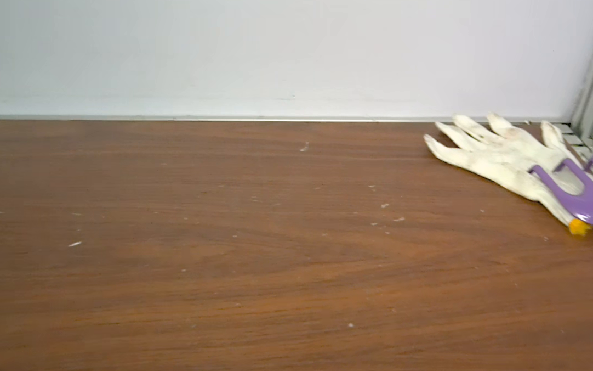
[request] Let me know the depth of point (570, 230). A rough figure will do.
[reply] 27 centimeters.
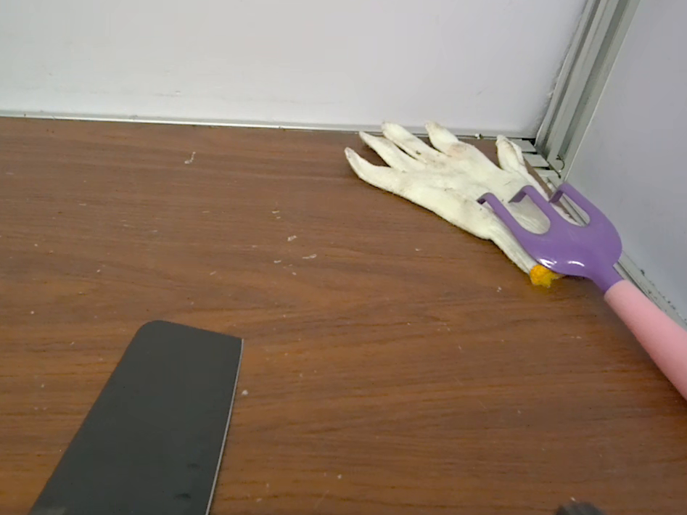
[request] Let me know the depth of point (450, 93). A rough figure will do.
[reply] 50 centimeters.
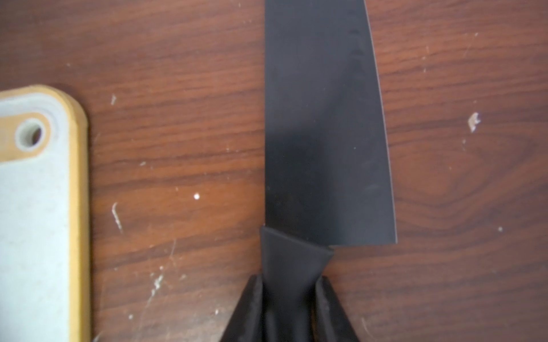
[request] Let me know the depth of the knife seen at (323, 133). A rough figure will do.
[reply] 11 centimeters.
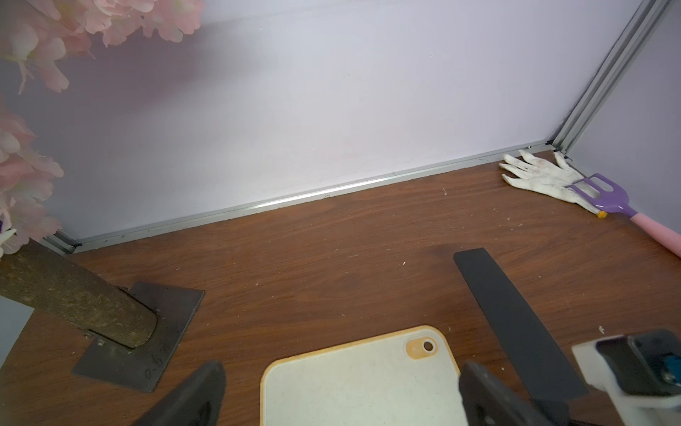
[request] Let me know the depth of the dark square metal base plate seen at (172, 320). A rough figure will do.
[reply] 38 centimeters.
